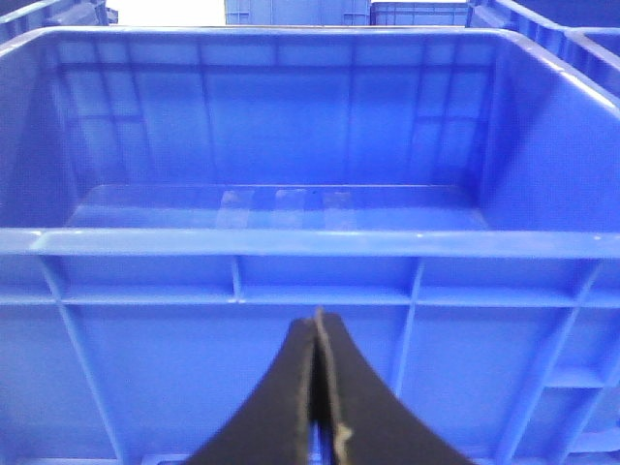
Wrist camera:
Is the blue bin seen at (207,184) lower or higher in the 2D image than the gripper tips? higher
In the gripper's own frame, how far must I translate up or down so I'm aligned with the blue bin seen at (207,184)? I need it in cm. 6.1 centimeters down
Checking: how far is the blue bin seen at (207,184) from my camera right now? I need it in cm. 47.7 centimeters
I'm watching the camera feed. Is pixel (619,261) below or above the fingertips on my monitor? above
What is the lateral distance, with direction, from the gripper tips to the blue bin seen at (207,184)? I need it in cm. 10.2 centimeters to the left
